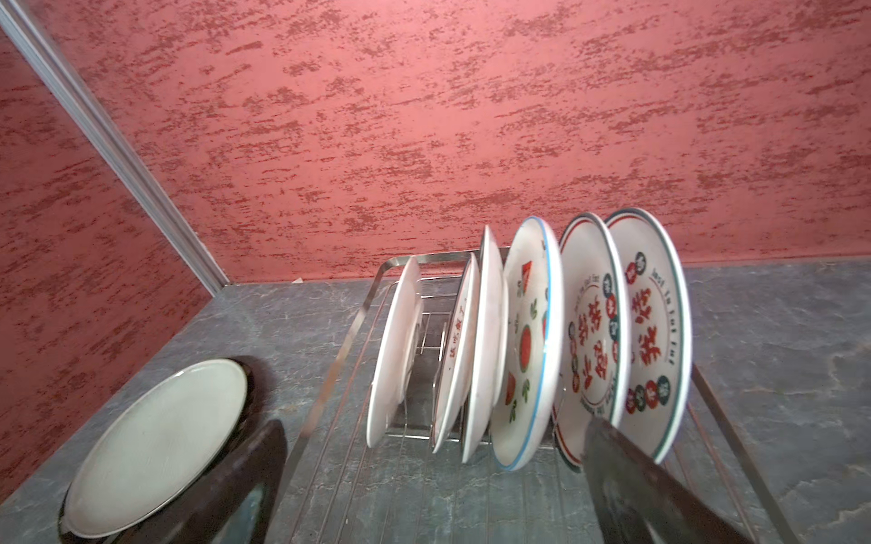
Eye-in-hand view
Operator: Tell me the sideways distance I'd have to cover to line up with the blue-rimmed plate at <660, 338>.
1: right 15.0 centimeters 2: left 15.0 centimeters
Robot: 1
Operator: can u tell if the dish rack at <391, 492> is left or right of gripper
1: left 2: right
Robot: 1
Operator: How far should I advance the hand so its fingertips are level with the blue-rimmed plate at <660, 338>?
1: 9.2 centimeters 2: 5.7 centimeters
Robot: 1
